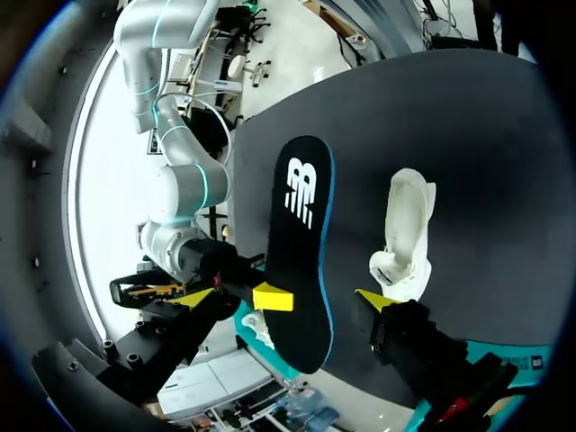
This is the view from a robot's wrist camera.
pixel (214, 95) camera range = 283.8 cm
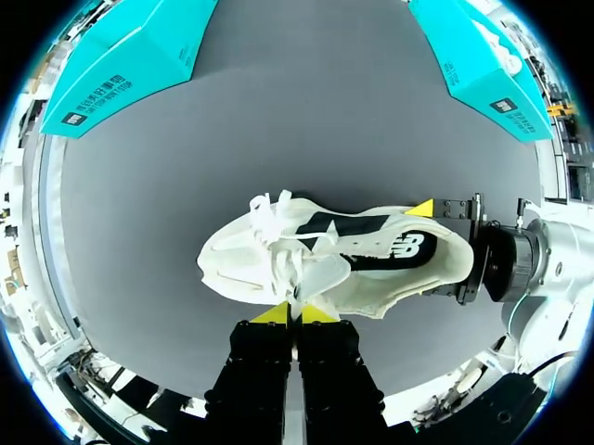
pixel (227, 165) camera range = 22.4 cm
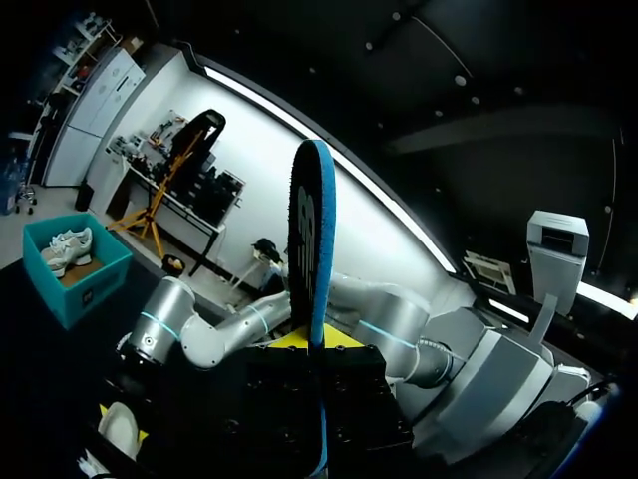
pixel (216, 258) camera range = 292.2 cm
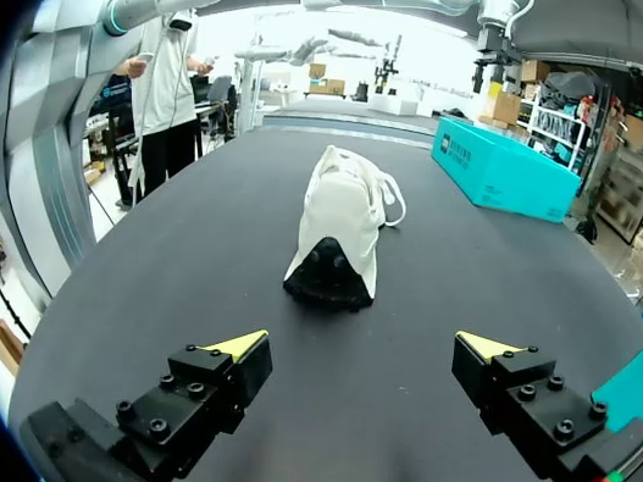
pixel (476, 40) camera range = 300.4 cm
